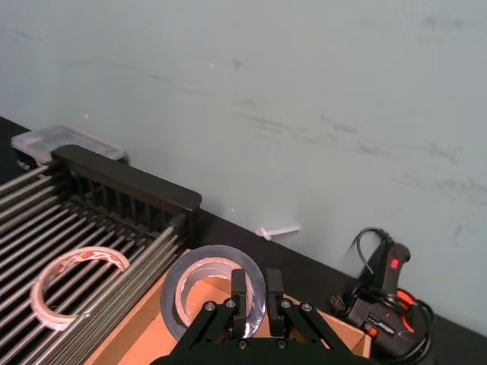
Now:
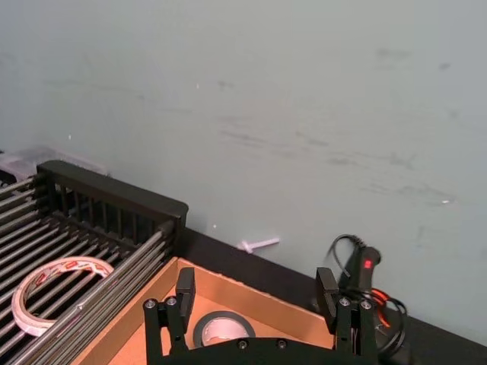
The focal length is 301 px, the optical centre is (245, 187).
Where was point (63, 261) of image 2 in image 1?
[79, 252]
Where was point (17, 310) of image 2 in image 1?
[36, 304]
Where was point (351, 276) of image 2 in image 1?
[375, 274]
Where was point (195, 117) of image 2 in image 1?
[208, 97]
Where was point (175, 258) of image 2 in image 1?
[188, 251]
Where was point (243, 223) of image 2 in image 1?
[262, 210]
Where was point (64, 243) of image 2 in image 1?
[82, 230]
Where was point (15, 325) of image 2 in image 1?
[34, 317]
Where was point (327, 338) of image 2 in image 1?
[345, 340]
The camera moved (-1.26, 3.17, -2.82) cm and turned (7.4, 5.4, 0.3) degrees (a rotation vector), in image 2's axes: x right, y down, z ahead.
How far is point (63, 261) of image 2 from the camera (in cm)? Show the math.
Same point in image 1: (79, 252)
Lens distortion: small
Without the rotation = (79, 252) rotated by (-7.4, -5.4, -0.3) degrees = (33, 301)
Disparity in y = 301 − 261 = 40 px
Pixels from centre = 301 − 187 = 114 px
Depth = (focal length × move down − pixels from centre × move ahead) / disparity = (301 × 3.17 − 114 × (-2.82)) / 40 = (954.17 − (-321.48)) / 40 = 1275.65 / 40 = 31.9 cm
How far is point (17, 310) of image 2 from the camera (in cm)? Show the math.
Same point in image 1: (36, 304)
Lens distortion: small
Without the rotation = (36, 304) rotated by (-7.4, -5.4, -0.3) degrees = (-24, 364)
Disparity in y = 364 − 310 = 54 px
Pixels from centre = 364 − 187 = 177 px
Depth = (focal length × move down − pixels from centre × move ahead) / disparity = (301 × 3.17 − 177 × (-2.82)) / 54 = (954.17 − (-499.14)) / 54 = 1453.31 / 54 = 26.9 cm
